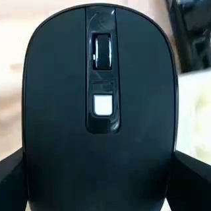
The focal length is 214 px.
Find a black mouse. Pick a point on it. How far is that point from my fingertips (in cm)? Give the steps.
Where the fingertips would meet: at (96, 158), depth ≈ 11.0 cm
Black mouse: at (98, 112), depth ≈ 8.4 cm
Forward = object depth - fingertip depth = 8.4 - 11.0 = -2.6 cm
Right of the fingertips ≈ -0.2 cm
Down from the fingertips ≈ -2.2 cm
Total distance = sqrt(forward^2 + right^2 + down^2) = sqrt((-2.6)^2 + (-0.2)^2 + (-2.2)^2) = 3.4 cm
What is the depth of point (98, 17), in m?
0.084
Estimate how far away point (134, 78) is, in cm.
8.4
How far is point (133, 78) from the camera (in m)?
0.084
